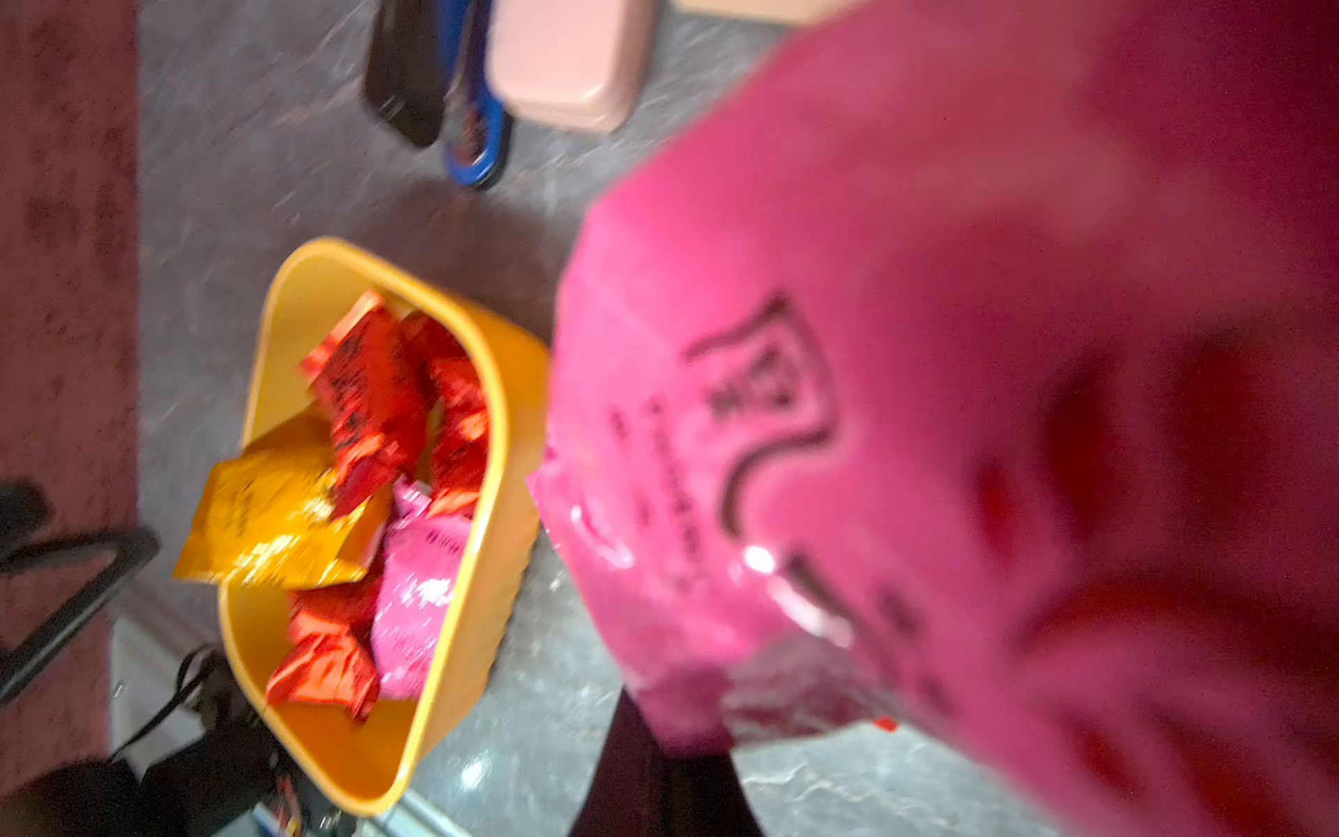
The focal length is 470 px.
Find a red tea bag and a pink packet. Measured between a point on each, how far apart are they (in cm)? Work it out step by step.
Red tea bag: pixel (360, 370), depth ~ 19.4 cm
Pink packet: pixel (425, 542), depth ~ 23.5 cm
Gap in the image plane ~ 7.7 cm
Depth gap = 23.5 - 19.4 = 4.1 cm
Total distance = sqrt(gap in the image plane**2 + depth gap**2) = sqrt(7.7**2 + 4.1**2) = 8.7 cm
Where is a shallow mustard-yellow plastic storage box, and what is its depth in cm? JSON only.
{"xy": [360, 759], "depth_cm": 25.1}
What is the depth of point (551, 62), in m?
0.20
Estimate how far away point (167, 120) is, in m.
0.39
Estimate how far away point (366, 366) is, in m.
0.20
